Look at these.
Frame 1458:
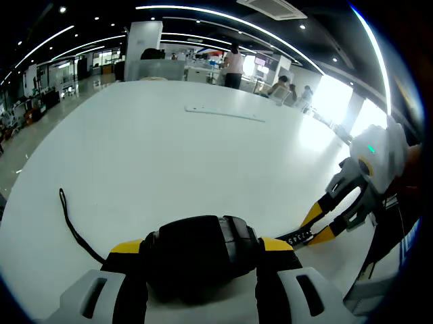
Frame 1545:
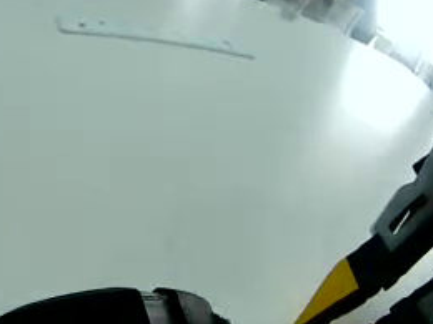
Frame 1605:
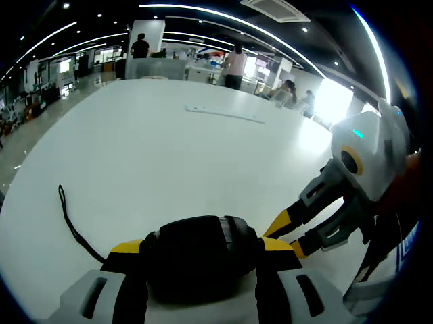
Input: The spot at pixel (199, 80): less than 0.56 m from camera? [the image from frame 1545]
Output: yep
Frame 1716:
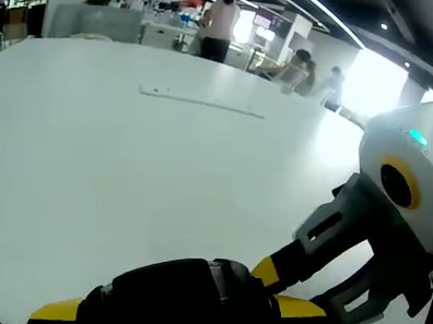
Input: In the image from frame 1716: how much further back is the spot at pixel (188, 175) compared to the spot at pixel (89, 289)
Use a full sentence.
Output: The depth offset of the spot at pixel (188, 175) relative to the spot at pixel (89, 289) is 0.14 m.
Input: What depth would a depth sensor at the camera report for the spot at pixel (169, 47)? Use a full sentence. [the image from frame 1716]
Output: From the look of it, the spot at pixel (169, 47) is 2.72 m from the camera.
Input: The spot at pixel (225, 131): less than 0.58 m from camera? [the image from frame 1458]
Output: yep
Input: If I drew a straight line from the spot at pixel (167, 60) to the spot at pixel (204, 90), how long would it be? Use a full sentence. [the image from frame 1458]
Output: The spot at pixel (204, 90) lies at a distance from the spot at pixel (167, 60) of about 0.52 m.
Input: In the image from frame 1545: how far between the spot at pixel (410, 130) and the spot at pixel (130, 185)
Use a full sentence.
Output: The segment joining the spot at pixel (410, 130) and the spot at pixel (130, 185) has a length of 0.64 m.
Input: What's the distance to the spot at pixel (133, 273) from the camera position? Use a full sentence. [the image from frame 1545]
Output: The spot at pixel (133, 273) is at a depth of 0.18 m.
